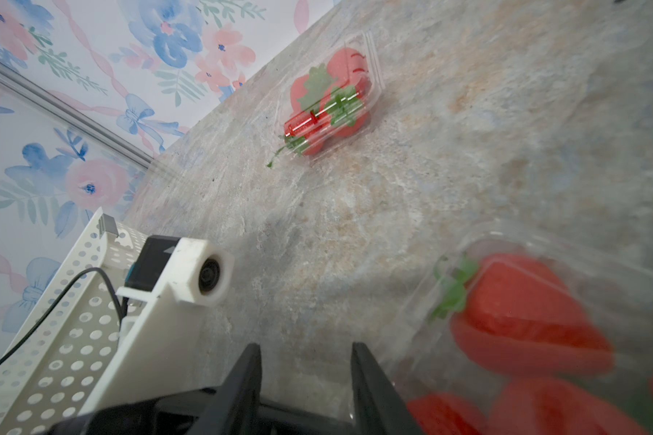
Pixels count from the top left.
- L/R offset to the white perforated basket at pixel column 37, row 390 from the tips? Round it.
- left by 23 centimeters
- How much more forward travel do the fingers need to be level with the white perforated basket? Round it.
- 6 centimeters
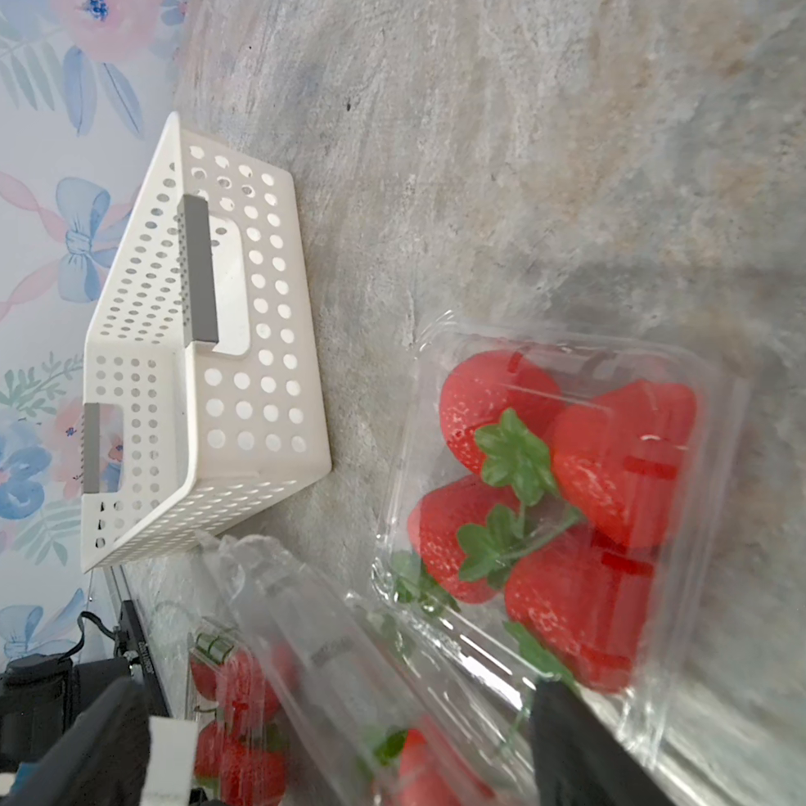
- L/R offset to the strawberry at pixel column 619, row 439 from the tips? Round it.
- right by 7 centimeters
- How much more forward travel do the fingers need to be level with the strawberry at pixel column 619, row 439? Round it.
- 6 centimeters
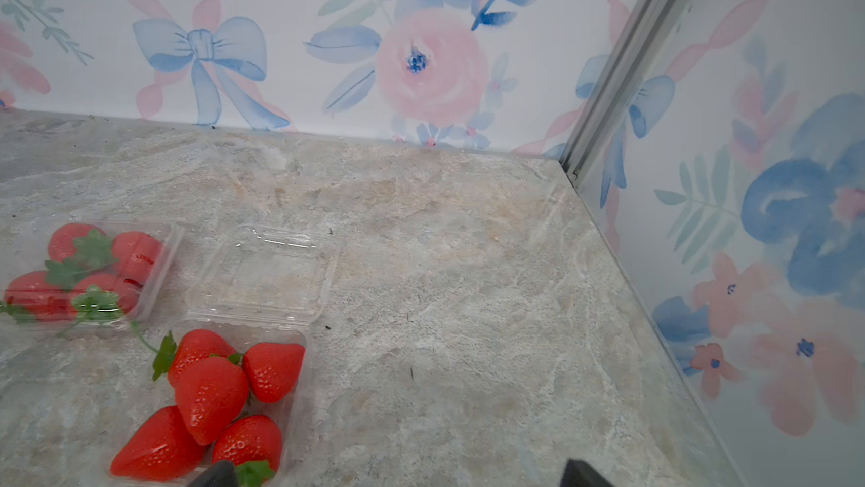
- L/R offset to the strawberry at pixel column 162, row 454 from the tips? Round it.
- left by 13 centimeters
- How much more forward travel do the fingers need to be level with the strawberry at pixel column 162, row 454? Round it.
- 6 centimeters
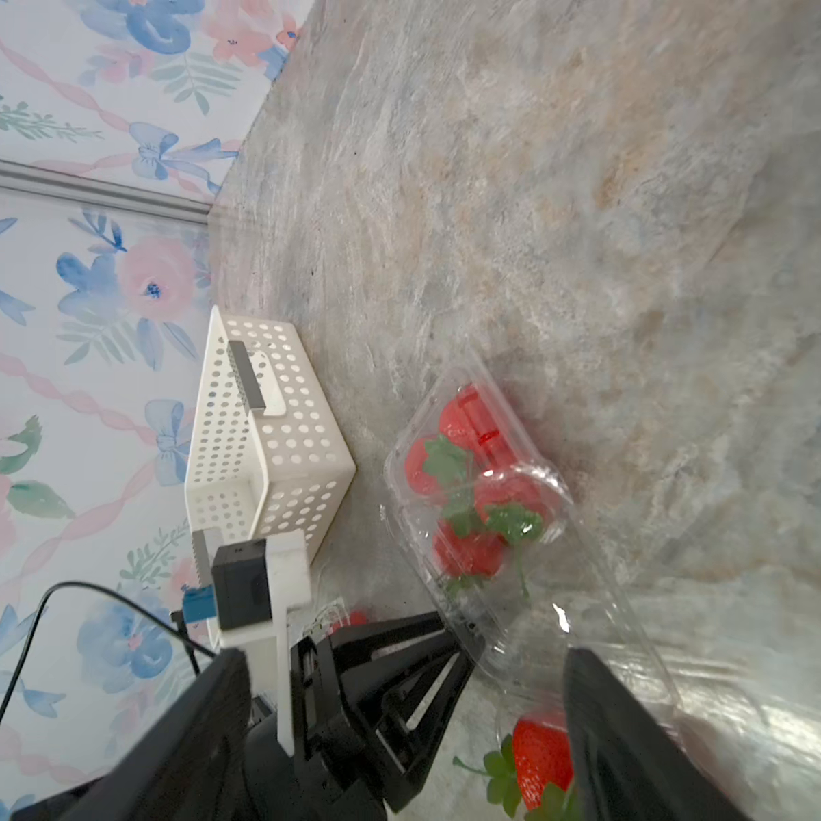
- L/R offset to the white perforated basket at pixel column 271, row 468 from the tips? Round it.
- left by 11 centimeters
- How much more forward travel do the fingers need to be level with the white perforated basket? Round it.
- 23 centimeters
